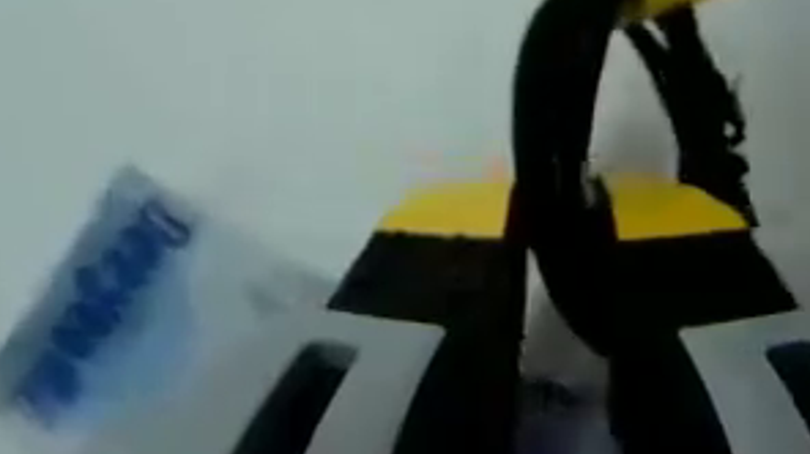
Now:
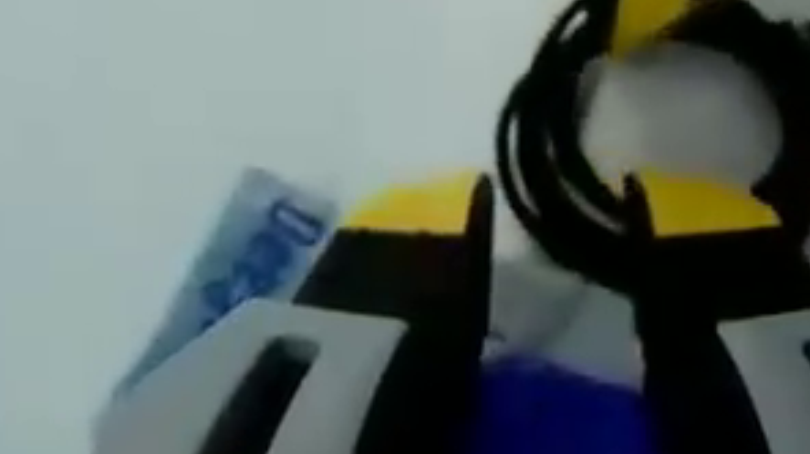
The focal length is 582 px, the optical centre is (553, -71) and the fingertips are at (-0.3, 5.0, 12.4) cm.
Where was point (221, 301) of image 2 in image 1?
[89, 285]
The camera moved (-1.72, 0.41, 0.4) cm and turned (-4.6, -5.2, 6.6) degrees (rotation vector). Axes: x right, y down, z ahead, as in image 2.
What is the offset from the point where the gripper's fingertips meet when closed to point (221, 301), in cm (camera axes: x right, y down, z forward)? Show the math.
In image 1: (89, 285)
Lens distortion: too large to triangulate
Depth by eye ≈ 10.4 cm
Right of the camera ≈ -8.2 cm
Down from the camera ≈ 9.2 cm
From the fingertips = (right, down, depth) - fingertips = (-8.2, 9.2, 10.4) - (-0.3, 5.0, 12.4) = (-7.9, 4.2, -2.0) cm
Between the fingers? no
